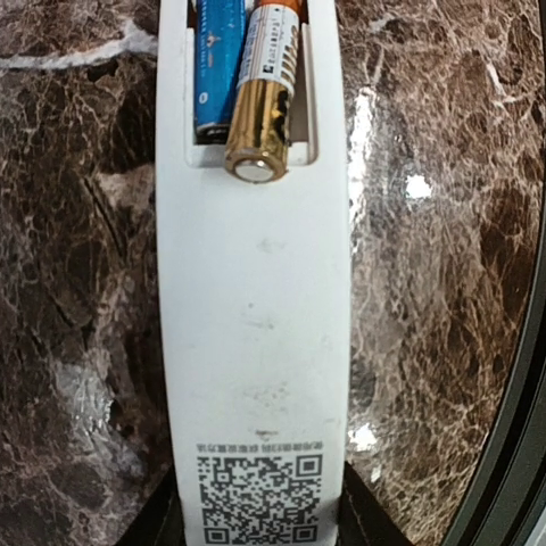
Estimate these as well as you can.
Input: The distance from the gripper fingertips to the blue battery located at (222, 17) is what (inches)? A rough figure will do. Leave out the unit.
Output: 4
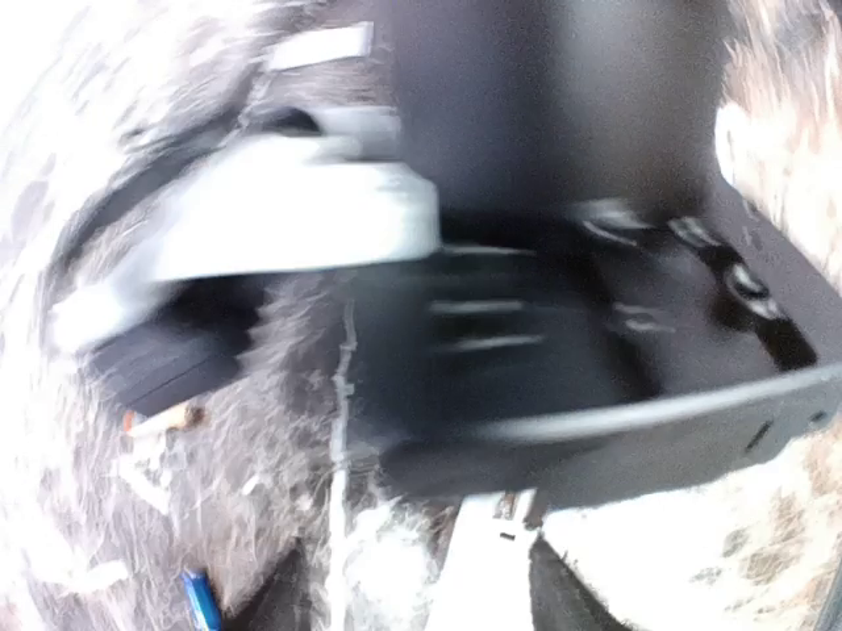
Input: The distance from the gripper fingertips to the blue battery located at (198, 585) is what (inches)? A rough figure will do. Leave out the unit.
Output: 6
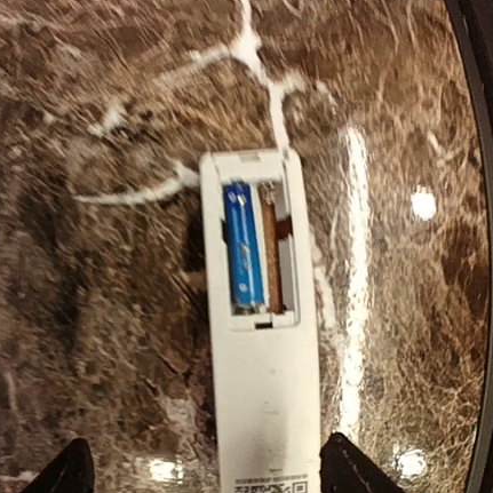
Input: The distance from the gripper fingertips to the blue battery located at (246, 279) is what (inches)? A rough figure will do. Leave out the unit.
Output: 2
